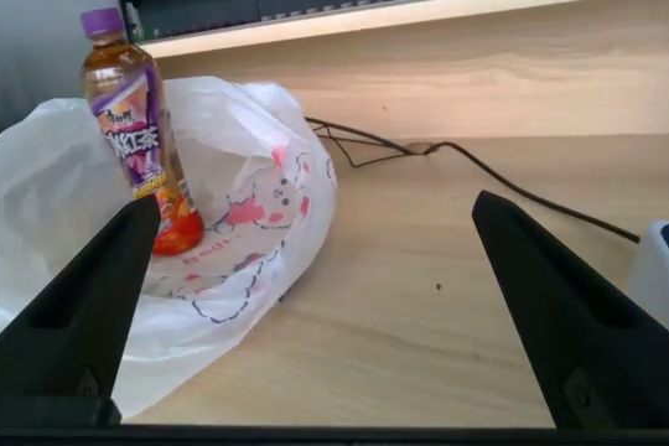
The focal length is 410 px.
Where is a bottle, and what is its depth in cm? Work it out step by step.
Location: (135, 136)
Edge pixels: (109, 141), (168, 121)
Size in the image = sqrt((168 - 109)^2 + (141 - 121)^2) = 62 px
Real size ≈ 5.4 cm
Depth = focal length * real size / size in the image = 410 * 5.4 / 62 = 35.7 cm
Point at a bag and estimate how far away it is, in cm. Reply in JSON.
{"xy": [6, 236], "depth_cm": 33.7}
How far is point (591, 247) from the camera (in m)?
0.32
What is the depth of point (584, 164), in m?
0.43
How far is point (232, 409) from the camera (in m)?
0.25
